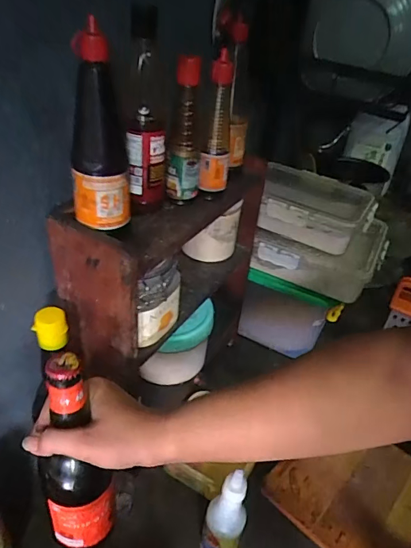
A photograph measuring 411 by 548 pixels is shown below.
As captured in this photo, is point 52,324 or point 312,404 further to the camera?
point 52,324

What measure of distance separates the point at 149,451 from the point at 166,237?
217 mm

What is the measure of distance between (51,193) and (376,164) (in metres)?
1.323

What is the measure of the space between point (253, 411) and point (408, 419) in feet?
0.416

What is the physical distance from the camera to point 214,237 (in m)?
0.627

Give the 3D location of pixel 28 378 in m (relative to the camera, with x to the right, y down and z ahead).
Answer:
(-0.219, 0.130, 0.524)

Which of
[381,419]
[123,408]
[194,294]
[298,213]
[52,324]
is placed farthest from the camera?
[298,213]

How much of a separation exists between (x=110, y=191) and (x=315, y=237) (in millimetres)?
393

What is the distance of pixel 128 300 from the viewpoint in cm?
42.4

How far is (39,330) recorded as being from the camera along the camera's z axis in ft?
1.468

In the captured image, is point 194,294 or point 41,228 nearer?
point 41,228

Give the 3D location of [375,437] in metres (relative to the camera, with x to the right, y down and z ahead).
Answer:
(0.144, 0.139, 0.357)

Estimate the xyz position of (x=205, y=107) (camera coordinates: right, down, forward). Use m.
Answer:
(0.000, -0.186, 0.470)

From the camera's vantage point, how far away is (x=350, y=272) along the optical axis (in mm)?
656

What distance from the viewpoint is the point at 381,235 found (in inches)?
30.21

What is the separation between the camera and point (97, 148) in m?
0.380

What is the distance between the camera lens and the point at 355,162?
1.480 metres

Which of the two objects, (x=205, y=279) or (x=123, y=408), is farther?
(x=205, y=279)

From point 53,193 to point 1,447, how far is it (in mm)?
323

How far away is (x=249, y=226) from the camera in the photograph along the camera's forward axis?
26.82 inches

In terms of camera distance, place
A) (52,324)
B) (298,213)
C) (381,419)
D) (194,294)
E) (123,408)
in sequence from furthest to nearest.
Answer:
(298,213)
(194,294)
(52,324)
(123,408)
(381,419)

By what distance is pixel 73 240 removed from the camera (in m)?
0.428

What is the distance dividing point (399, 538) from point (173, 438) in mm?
417
